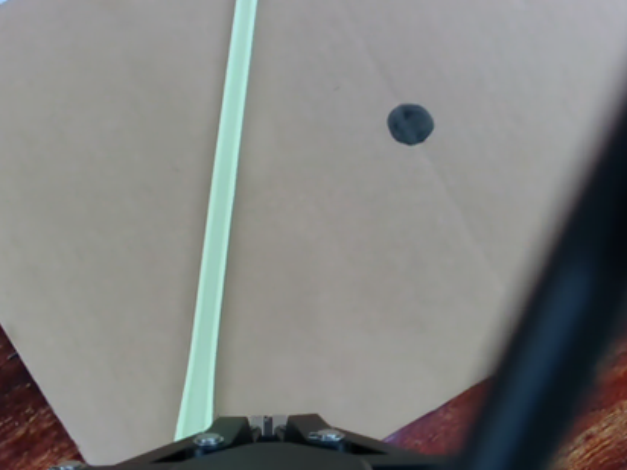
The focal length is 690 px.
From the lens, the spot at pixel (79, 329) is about 13.4 inches away.
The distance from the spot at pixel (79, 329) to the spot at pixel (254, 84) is 6.0 inches.
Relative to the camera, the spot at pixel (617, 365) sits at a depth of 14.6 inches.
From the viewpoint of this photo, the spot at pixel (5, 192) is 13.3 inches away.
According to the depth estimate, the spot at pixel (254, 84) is 13.6 inches from the camera.
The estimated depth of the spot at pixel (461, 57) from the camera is 14.0 inches.
